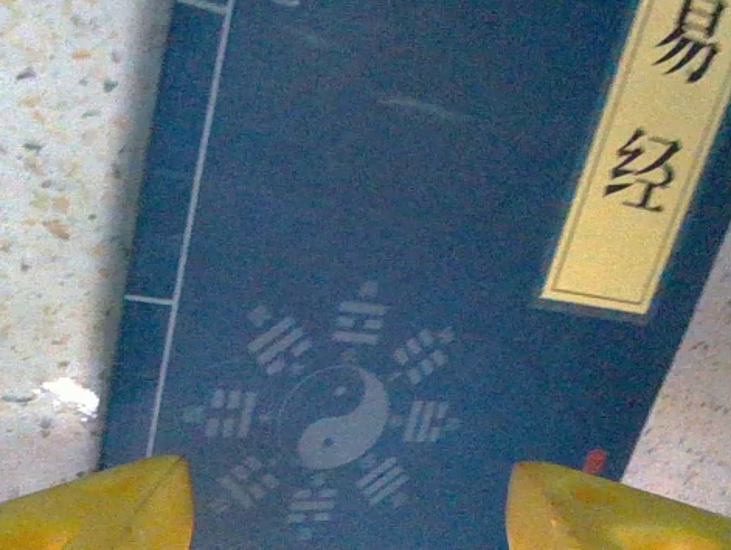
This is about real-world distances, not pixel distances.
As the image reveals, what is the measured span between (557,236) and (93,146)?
93 mm

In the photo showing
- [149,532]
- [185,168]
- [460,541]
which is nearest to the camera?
[149,532]

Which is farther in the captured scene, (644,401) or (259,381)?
(644,401)

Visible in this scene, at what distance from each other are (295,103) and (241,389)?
0.054 m

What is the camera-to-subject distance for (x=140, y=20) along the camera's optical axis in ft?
0.314

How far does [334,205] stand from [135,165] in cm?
3.5

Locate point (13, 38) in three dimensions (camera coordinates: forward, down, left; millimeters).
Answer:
(89, -36, 54)

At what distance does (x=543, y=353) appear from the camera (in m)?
0.139

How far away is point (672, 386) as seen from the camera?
0.190 metres

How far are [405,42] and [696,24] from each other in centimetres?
6.4

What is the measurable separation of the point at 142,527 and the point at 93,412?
49 millimetres

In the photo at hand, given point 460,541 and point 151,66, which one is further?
point 460,541

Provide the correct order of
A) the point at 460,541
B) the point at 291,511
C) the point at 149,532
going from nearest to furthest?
the point at 149,532
the point at 291,511
the point at 460,541

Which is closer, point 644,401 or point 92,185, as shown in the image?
point 92,185

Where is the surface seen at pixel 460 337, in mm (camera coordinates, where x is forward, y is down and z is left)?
(130, 13, -20)

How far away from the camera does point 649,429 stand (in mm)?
193

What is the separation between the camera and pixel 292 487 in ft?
0.416

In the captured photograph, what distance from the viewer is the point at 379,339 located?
12.3 centimetres

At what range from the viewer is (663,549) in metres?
0.071

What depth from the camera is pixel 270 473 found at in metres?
0.124

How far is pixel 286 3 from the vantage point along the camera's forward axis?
0.096 m

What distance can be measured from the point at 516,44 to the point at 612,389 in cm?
8.7

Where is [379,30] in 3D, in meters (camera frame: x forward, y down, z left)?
(0.102, -0.042, -0.002)
